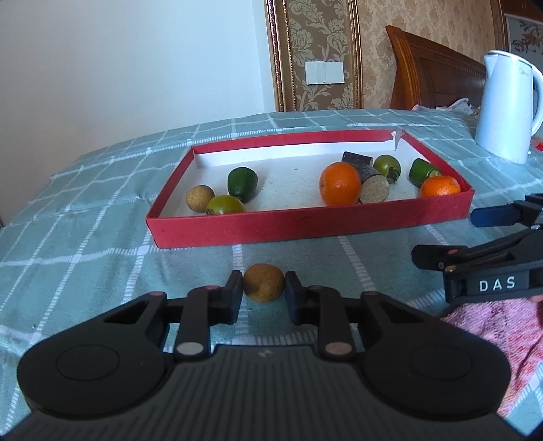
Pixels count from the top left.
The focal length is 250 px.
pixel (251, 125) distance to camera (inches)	21
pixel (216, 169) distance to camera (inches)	14
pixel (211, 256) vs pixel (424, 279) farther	pixel (211, 256)
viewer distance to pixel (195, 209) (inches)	10
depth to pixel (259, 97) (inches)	34
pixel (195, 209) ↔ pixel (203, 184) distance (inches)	3
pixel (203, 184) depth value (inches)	12
